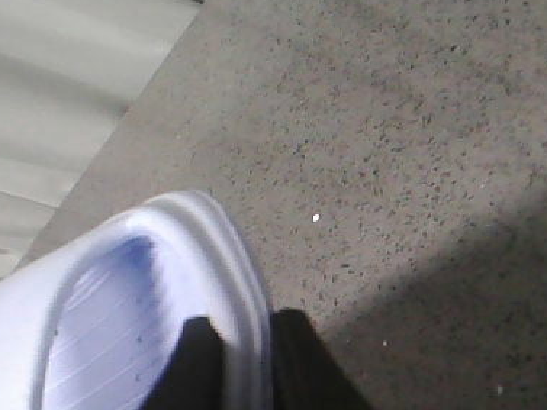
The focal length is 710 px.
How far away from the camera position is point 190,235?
131 mm

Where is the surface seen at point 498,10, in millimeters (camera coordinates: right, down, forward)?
(101, -88, 322)

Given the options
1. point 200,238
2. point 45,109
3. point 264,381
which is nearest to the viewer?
point 264,381

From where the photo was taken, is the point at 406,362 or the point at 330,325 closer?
the point at 406,362

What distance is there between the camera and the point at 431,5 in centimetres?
36.3

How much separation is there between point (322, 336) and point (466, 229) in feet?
0.34

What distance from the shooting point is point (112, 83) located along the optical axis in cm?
73.7

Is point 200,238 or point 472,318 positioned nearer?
point 200,238

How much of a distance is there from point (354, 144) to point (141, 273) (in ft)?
0.77

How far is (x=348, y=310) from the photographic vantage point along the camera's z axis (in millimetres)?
357

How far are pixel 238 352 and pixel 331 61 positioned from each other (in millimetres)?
350

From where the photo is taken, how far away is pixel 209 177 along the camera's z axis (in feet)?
1.75

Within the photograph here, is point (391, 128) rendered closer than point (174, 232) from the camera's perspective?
No

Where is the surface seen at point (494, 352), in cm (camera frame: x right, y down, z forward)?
(8.4, 5.6, 27.8)

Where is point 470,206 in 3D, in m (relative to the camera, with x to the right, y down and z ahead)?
(0.084, 0.000, 0.307)

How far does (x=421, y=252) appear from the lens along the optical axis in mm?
324

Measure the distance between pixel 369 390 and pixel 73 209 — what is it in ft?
1.88

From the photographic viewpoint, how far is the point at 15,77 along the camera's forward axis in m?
0.72

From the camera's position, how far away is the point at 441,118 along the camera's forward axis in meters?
0.34

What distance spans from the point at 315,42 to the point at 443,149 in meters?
0.15

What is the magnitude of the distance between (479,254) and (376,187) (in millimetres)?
80

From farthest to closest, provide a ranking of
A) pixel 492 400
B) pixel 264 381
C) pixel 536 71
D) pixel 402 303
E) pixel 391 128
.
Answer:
pixel 391 128 → pixel 402 303 → pixel 536 71 → pixel 492 400 → pixel 264 381

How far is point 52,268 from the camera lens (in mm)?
158
